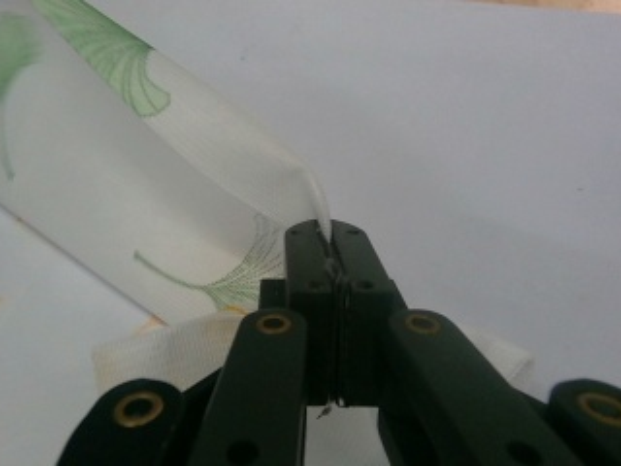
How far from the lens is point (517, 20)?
0.19 meters

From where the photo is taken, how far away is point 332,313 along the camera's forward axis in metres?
0.08

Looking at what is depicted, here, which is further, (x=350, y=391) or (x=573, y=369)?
(x=573, y=369)

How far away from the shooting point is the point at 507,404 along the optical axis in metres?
0.06

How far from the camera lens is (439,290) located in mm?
146

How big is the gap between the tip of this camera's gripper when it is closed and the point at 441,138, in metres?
0.09

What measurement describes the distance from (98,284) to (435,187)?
0.470 ft

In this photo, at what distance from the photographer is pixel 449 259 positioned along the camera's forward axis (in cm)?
15.0

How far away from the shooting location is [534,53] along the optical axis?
182 millimetres

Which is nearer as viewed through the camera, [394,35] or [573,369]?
[573,369]

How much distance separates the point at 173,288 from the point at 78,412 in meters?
0.06

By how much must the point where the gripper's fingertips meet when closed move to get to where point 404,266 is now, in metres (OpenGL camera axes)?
(0.031, -0.006, -0.039)

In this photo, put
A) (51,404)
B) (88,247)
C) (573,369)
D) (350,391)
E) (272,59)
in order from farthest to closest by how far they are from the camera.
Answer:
(272,59), (88,247), (51,404), (573,369), (350,391)

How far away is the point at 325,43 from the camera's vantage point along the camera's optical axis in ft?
0.68

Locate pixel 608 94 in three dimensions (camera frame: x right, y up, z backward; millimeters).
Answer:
(115, 54, -169)

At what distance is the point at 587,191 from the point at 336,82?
0.11m

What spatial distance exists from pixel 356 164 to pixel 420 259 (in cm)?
4.8

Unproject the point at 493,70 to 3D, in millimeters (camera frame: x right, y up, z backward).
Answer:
(77, 68, -181)

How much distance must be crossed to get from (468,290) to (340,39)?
5.31 inches

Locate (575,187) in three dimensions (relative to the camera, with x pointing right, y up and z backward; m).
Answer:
(0.093, 0.016, -0.154)

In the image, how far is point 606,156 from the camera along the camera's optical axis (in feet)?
0.52

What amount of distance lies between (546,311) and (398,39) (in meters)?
0.14

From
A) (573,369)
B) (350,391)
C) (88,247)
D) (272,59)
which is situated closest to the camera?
(350,391)

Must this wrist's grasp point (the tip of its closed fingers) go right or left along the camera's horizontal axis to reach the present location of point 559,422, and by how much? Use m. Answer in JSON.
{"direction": "right", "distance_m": 0.031}

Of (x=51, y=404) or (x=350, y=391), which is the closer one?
(x=350, y=391)

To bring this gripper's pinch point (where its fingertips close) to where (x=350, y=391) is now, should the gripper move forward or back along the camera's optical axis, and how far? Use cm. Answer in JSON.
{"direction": "back", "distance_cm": 3.4}

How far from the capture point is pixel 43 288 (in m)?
0.18
